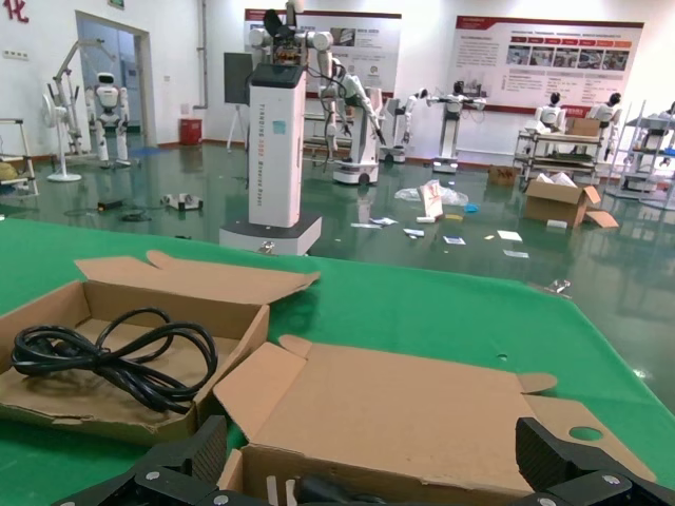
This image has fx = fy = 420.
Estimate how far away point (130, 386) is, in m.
0.370
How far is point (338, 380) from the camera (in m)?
0.419
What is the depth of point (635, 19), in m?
5.934
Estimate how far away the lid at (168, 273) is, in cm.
57.1
